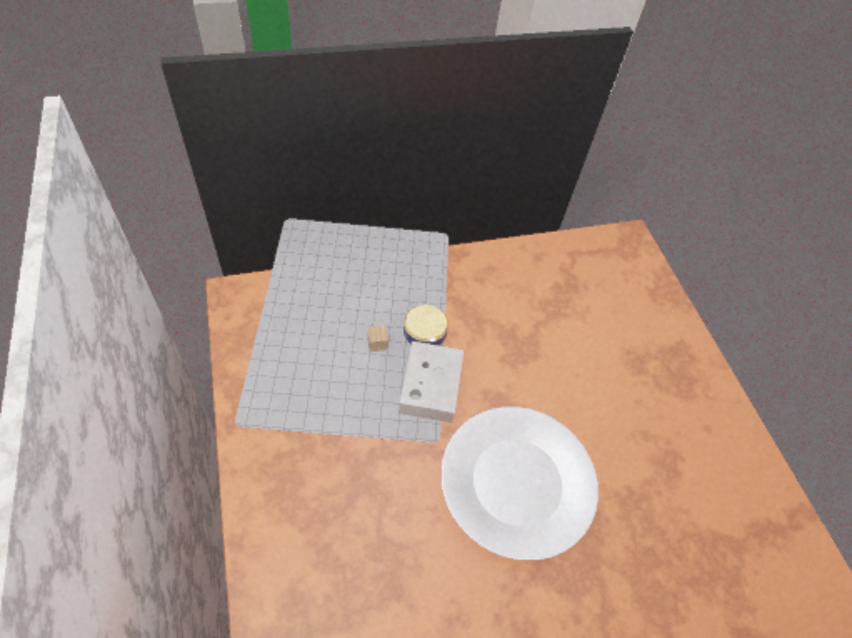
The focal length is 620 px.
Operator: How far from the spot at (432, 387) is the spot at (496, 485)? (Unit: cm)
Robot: 19.8
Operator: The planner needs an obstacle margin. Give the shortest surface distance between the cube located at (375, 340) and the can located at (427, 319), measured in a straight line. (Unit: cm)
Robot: 3.6
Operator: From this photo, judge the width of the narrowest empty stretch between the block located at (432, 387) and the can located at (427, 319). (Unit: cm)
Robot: 1.0
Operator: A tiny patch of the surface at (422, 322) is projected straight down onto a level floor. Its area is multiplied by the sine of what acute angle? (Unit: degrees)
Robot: 90
